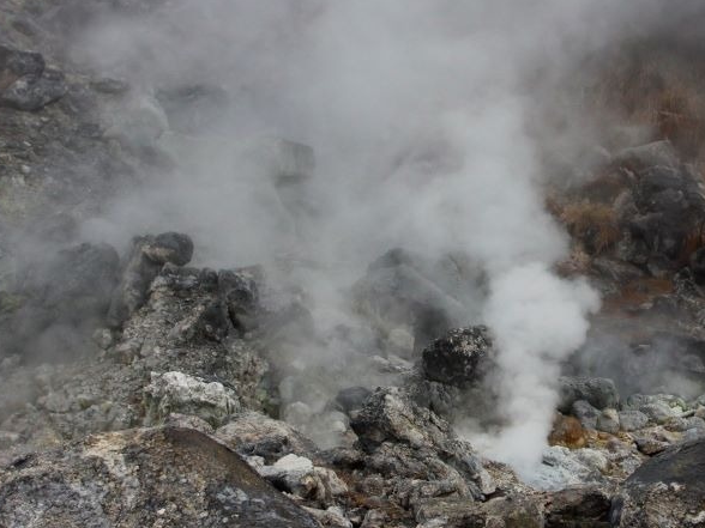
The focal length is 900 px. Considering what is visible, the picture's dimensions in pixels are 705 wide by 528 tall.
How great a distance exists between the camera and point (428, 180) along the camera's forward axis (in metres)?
11.4

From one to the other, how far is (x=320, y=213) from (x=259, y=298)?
3.06 meters

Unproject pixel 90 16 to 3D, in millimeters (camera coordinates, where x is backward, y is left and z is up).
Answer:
(-14778, 4024, 3897)

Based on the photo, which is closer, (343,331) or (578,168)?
(343,331)

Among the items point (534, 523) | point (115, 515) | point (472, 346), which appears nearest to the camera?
point (115, 515)

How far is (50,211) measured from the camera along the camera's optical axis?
1057cm

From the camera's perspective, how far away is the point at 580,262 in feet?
39.1

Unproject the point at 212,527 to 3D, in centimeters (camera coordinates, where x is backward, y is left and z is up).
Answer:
(-378, 54, -105)

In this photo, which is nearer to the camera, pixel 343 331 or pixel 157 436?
pixel 157 436

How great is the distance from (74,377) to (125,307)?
0.79 m

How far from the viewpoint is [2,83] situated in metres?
12.4

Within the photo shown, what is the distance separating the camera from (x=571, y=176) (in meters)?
13.4

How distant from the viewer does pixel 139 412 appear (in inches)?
285

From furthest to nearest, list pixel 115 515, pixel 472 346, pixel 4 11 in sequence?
pixel 4 11, pixel 472 346, pixel 115 515

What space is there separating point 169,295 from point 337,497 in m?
3.74

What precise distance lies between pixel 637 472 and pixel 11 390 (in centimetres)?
516

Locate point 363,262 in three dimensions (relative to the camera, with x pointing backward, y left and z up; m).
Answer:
(-10.19, -0.15, 0.02)

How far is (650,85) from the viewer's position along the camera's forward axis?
1544cm

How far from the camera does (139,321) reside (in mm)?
8112

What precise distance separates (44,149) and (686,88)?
34.5ft

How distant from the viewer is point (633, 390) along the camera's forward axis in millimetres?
8500

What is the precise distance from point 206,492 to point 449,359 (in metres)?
3.87

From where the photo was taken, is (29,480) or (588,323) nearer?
(29,480)
